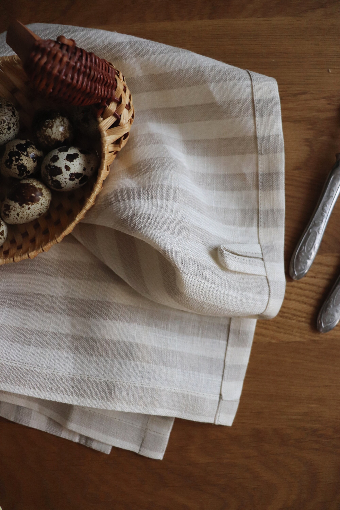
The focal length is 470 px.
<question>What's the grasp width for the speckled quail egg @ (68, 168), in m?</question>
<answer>Roughly 0.025 meters.</answer>
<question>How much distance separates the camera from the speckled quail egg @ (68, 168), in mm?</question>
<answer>Roughly 268 millimeters from the viewpoint.</answer>
